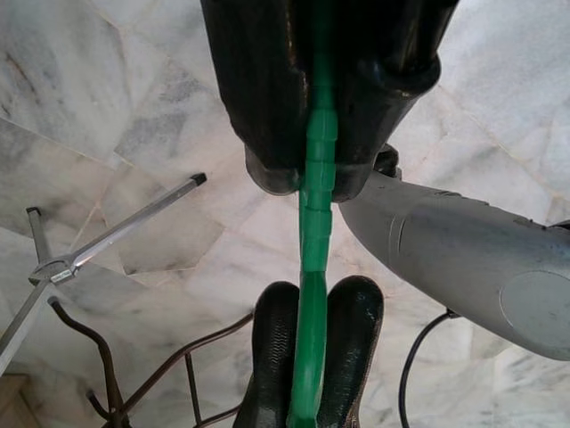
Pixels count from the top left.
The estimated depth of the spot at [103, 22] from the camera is 70 centimetres.
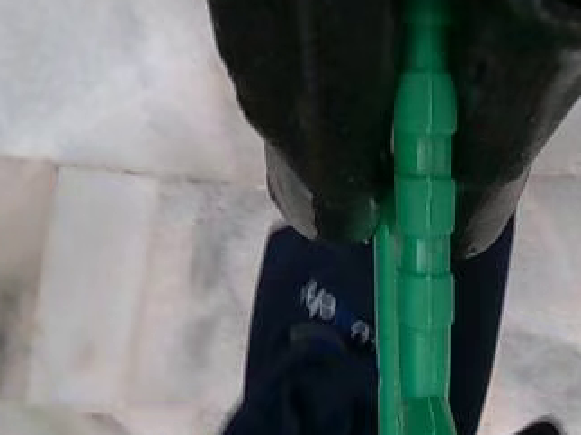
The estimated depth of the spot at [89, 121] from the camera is 77 centimetres.
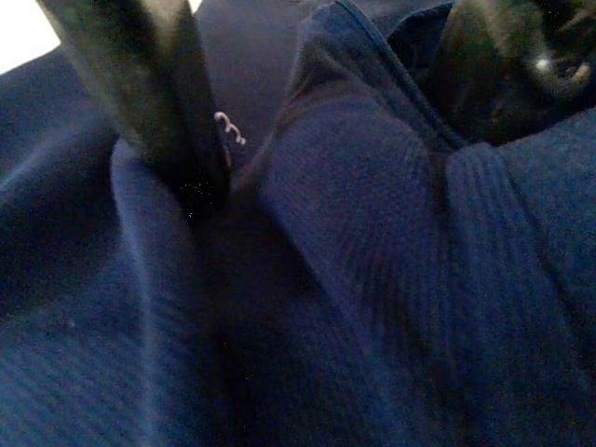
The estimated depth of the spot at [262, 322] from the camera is 6 centimetres.
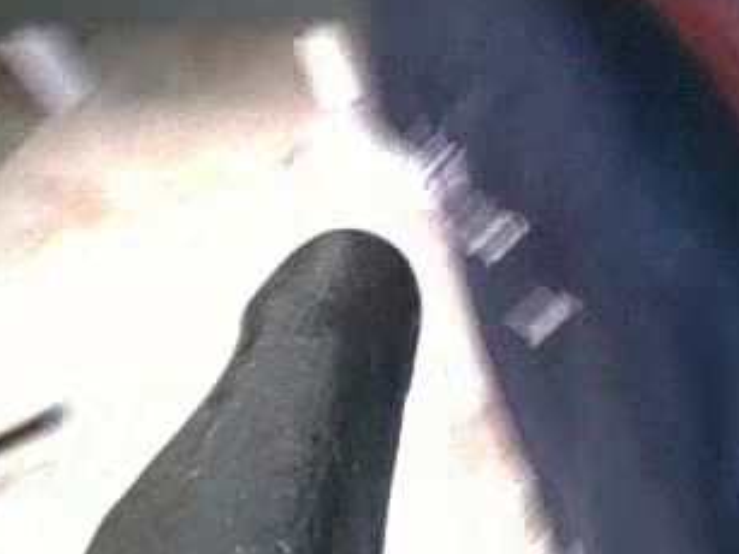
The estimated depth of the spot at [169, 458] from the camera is 7 centimetres.
